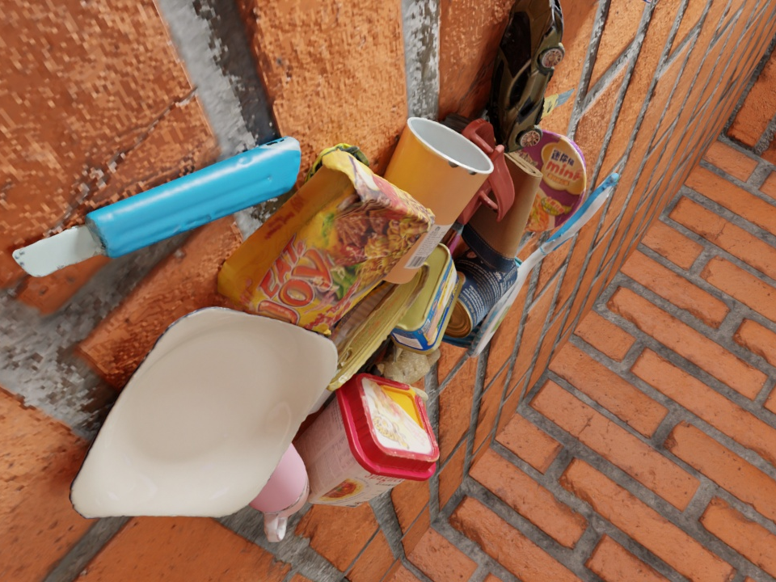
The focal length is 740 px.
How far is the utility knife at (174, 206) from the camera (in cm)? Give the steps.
Edge pixels: (22, 267), (301, 157)
Real span parallel to the image plane ≈ 16.1 cm
Span in the image = √((301 - 22)² + (267 - 157)²) = 300 px
Distance = focal length × real span / span in the image = 740 × 16.1 / 300 = 39.7 cm
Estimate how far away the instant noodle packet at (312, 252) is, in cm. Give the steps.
Edge pixels: (366, 164), (238, 308)
Real span parallel to the image plane ≈ 13.2 cm
Span in the image = √((366 - 238)² + (308 - 164)²) = 193 px
Distance = focal length × real span / span in the image = 740 × 13.2 / 193 = 50.6 cm
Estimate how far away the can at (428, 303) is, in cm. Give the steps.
Edge pixels: (448, 248), (400, 346)
Real span parallel to the image plane ≈ 11.2 cm
Span in the image = √((448 - 400)² + (346 - 248)²) = 109 px
Distance = focal length × real span / span in the image = 740 × 11.2 / 109 = 76.0 cm
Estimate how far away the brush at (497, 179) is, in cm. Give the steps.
Edge pixels: (451, 113), (466, 223)
Real span parallel to the image plane ≈ 10.4 cm
Span in the image = √((466 - 451)² + (223 - 113)²) = 111 px
Distance = focal length × real span / span in the image = 740 × 10.4 / 111 = 69.3 cm
